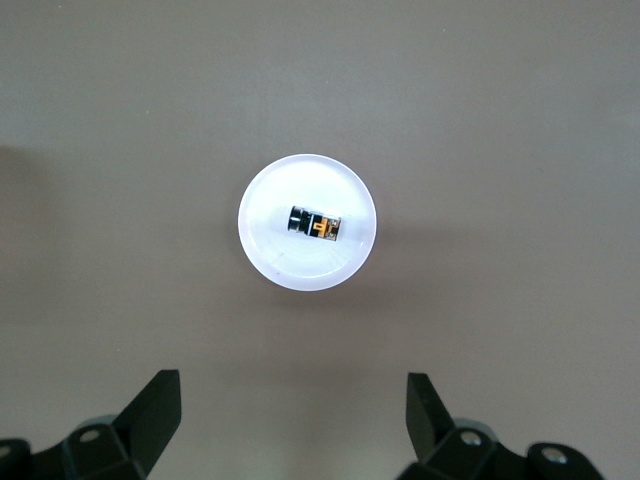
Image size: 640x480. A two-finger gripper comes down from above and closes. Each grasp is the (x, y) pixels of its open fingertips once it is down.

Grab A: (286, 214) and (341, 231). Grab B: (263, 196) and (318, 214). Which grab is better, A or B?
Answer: A

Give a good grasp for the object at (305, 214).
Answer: [[310, 240], [318, 204]]

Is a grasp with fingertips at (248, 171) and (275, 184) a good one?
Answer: Yes

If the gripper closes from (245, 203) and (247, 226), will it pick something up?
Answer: No

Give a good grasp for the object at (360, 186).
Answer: [[234, 213], [258, 215]]

